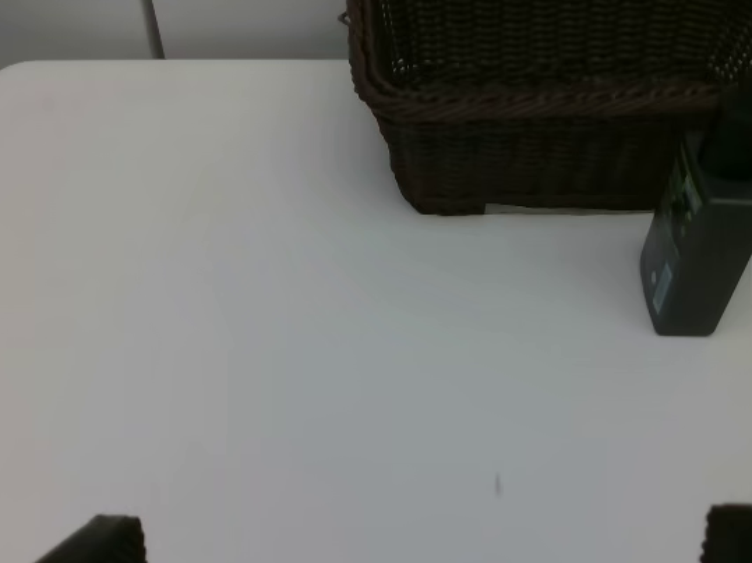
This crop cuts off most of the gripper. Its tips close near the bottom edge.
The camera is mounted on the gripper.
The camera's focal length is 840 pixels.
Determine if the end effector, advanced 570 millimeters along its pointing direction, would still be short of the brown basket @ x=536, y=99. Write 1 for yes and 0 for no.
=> 0
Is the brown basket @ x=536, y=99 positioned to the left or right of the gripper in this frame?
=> right
